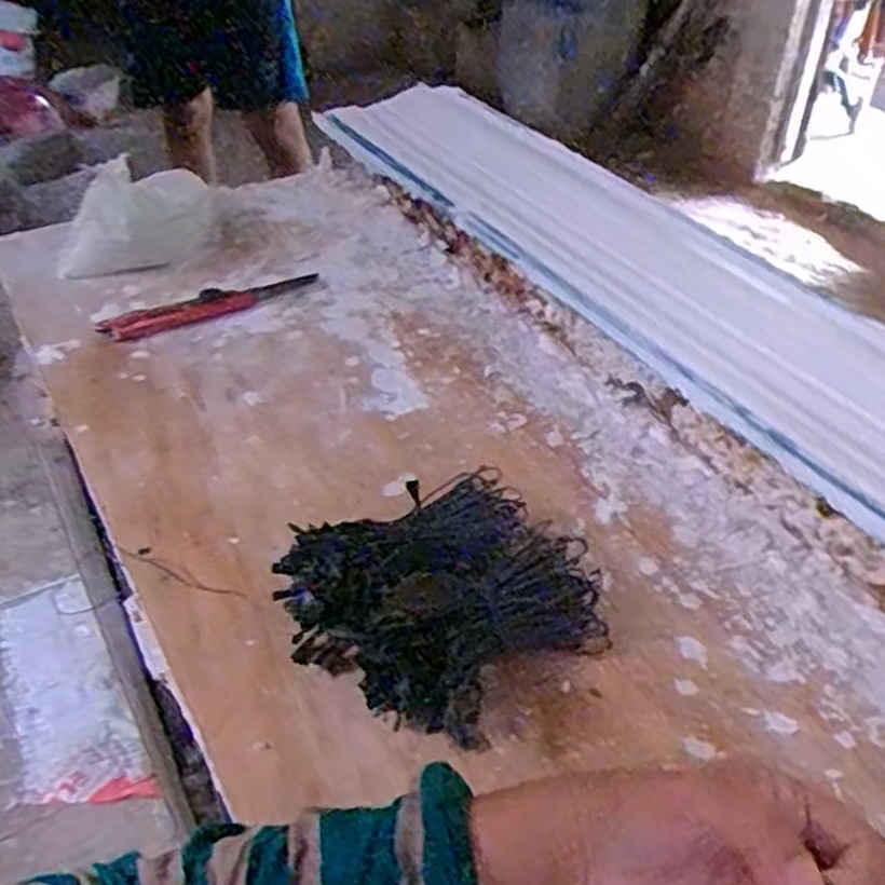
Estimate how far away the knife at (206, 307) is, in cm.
77.3
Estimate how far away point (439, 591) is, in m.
0.486
